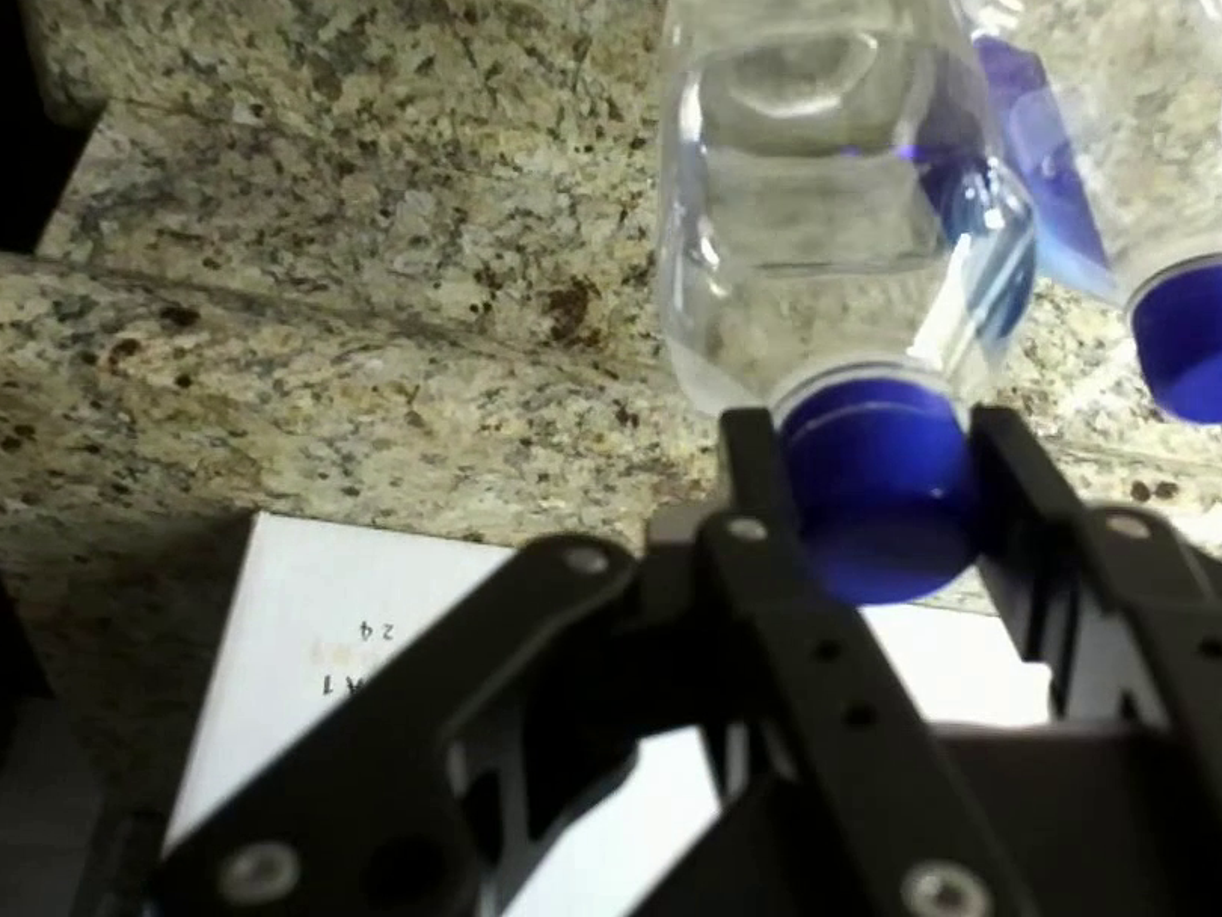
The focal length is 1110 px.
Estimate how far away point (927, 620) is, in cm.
44.8
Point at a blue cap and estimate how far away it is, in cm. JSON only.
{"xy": [1218, 338], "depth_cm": 21.7}
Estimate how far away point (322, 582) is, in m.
0.381
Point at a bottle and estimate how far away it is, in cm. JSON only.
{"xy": [842, 202], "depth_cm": 18.9}
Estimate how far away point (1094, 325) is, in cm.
46.5
